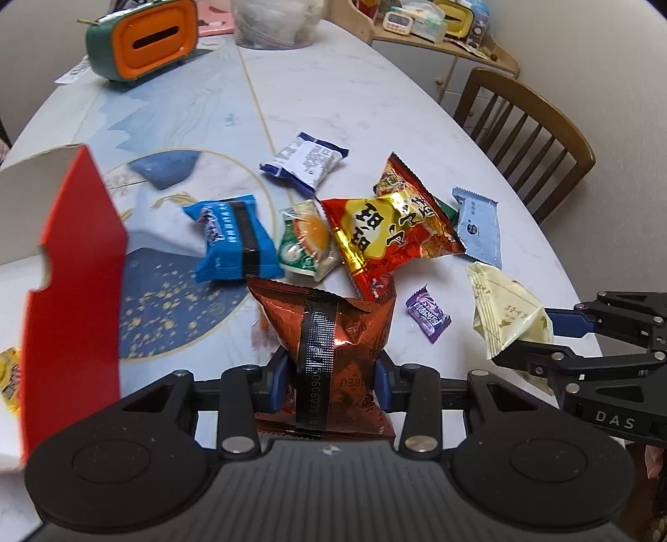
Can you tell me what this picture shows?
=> A black robotic gripper holds a brown snack bag over a marble-patterned table scattered with packaged snacks, with an open red and white box on the left and another gripper reaching in from the right.
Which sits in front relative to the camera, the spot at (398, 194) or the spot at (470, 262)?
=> the spot at (398, 194)
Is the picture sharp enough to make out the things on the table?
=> Yes, the items on the table are in clear focus.
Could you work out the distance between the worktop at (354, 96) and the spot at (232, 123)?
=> 20.5 centimetres
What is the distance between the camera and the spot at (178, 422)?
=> 6.6 centimetres
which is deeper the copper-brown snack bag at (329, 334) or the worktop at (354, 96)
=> the worktop
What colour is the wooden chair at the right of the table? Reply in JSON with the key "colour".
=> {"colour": "brown"}
